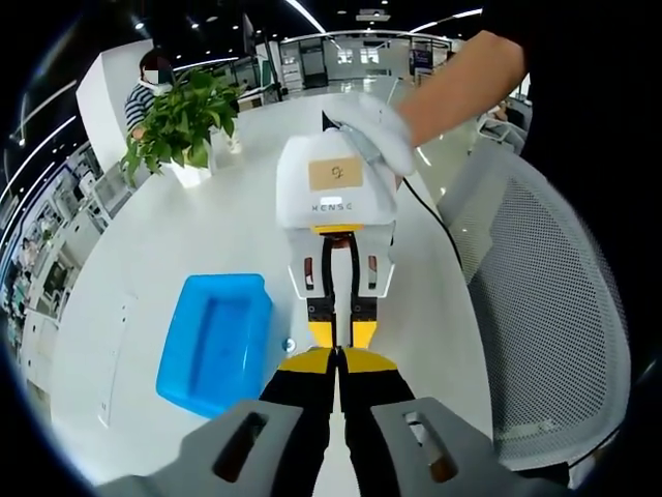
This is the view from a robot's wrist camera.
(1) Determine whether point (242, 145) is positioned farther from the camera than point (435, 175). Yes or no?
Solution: No
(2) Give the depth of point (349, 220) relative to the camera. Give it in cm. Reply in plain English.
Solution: Its depth is about 10.4 centimetres.
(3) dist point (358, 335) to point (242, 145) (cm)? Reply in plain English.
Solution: 81.8 centimetres or so.
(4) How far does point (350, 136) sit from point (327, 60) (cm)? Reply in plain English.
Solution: Around 636.0 centimetres, point to point.
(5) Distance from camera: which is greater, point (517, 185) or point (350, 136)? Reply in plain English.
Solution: Point (517, 185) is deeper.
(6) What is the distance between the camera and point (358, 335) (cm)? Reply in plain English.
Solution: About 17.7 centimetres from the camera.
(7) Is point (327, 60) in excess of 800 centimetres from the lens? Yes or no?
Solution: No
